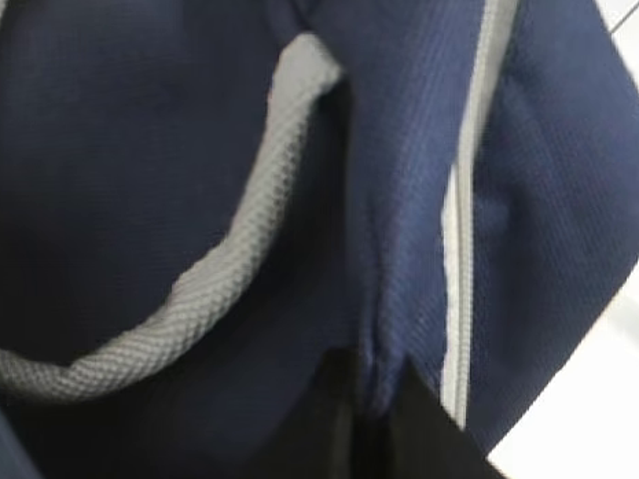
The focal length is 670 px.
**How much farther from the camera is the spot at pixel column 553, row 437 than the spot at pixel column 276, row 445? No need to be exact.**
13 in.

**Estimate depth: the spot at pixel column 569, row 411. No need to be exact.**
17 in.

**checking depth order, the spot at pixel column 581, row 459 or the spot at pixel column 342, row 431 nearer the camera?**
The spot at pixel column 342, row 431.

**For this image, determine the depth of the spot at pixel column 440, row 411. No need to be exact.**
4 in.

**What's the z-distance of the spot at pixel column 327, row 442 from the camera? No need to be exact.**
3 in.

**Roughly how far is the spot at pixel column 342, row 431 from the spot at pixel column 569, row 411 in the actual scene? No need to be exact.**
15 in.

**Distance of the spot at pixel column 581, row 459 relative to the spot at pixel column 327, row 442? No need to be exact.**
15 in.

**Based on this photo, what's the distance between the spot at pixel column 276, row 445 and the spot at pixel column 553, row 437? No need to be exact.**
14 in.

